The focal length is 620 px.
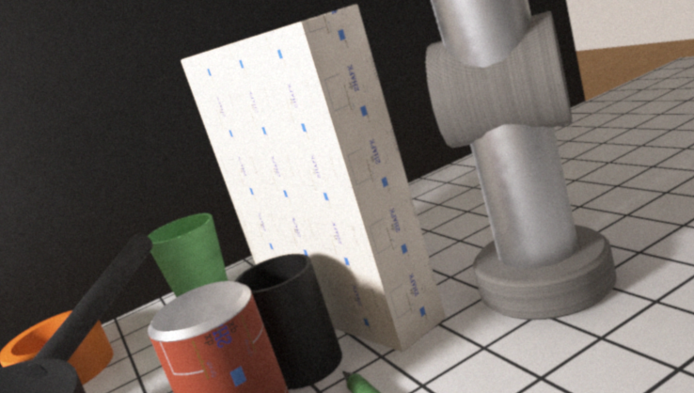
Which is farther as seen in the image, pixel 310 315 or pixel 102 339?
pixel 102 339

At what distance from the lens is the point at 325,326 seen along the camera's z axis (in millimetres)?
499

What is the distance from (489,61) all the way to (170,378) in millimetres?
310

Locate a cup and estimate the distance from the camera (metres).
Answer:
(188, 253), 0.638 metres

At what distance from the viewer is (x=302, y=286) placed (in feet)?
1.573

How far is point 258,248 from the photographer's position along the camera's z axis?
2.030 feet

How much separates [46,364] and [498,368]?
32.9 cm

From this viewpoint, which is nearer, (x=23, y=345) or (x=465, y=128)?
(x=465, y=128)

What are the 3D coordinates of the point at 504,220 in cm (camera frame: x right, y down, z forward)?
(12.4, 1.9, 49.3)

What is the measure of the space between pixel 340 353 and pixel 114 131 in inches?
24.04

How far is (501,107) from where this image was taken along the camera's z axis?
449 millimetres

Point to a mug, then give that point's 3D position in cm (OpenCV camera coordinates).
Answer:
[294,318], at (-4.0, 9.4, 47.8)

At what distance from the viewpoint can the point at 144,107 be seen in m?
0.971

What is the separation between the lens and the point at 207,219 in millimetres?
684

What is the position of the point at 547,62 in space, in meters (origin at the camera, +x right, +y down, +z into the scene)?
(0.138, -0.092, 0.429)

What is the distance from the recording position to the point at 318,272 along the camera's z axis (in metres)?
0.548

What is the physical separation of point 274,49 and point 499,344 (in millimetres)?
280

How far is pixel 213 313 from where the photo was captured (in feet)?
1.321

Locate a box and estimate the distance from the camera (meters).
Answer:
(321, 170), 0.480 meters
